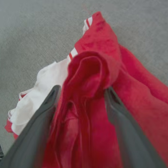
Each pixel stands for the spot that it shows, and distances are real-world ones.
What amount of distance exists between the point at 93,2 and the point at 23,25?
129 millimetres

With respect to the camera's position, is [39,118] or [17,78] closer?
[39,118]

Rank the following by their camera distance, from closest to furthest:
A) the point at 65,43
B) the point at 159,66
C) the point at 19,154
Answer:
1. the point at 19,154
2. the point at 159,66
3. the point at 65,43

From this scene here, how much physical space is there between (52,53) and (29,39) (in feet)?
0.193

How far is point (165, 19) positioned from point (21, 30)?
215mm

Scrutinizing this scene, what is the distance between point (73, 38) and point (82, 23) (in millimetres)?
25

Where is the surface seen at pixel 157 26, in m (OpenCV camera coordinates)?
(0.080, -0.063, 0.127)

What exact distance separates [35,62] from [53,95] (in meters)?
0.101

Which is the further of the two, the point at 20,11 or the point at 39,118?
the point at 20,11

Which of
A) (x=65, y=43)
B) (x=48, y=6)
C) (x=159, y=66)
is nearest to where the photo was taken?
(x=159, y=66)

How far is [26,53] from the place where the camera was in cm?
18.3

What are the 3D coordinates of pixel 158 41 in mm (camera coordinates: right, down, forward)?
(78, -44, 122)

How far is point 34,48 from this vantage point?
180 mm

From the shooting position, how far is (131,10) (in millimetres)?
143

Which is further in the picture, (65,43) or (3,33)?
(3,33)

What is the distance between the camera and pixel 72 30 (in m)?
0.162

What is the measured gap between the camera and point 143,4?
0.140 m

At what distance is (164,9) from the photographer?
0.130 meters

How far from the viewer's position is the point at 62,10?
0.179 m

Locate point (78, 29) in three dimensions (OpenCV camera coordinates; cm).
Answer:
(-0.7, -7.6, 16.0)

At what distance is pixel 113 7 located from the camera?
0.152 metres

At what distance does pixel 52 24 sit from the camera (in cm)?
17.9

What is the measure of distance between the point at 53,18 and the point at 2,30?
4.81 inches
